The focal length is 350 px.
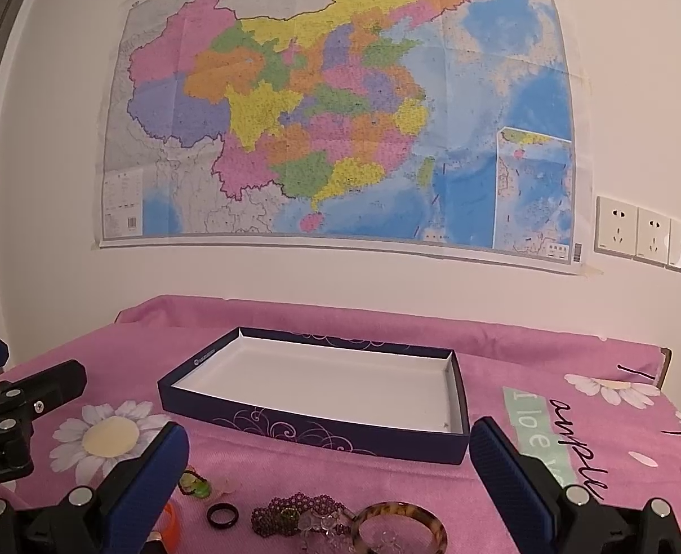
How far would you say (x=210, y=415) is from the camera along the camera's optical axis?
28.9cm

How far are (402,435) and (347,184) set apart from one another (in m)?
0.38

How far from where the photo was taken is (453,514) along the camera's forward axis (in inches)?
7.47

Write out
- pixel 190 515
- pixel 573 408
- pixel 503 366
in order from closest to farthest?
pixel 190 515 → pixel 573 408 → pixel 503 366

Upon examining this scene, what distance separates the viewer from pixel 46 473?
173 mm

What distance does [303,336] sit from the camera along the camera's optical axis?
1.496 feet

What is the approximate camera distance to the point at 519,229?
1.538ft

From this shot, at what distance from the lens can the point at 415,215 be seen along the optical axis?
1.644ft

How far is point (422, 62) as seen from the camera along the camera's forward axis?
1.497 ft

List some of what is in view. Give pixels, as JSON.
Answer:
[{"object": "black ring", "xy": [221, 516]}, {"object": "bangle", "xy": [400, 539]}, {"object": "pink cloth", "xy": [632, 473]}]

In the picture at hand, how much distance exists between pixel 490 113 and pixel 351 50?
0.24 m

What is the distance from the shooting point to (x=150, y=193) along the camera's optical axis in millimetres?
596

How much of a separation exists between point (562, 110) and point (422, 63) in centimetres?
23.2

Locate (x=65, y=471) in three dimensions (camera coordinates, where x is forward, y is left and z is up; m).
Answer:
(0.184, 0.230, -0.151)

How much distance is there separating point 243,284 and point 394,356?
293 mm

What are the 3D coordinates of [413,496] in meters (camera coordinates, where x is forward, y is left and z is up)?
(0.211, -0.055, -0.157)

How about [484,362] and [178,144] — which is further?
[178,144]

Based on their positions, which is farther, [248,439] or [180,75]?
[180,75]
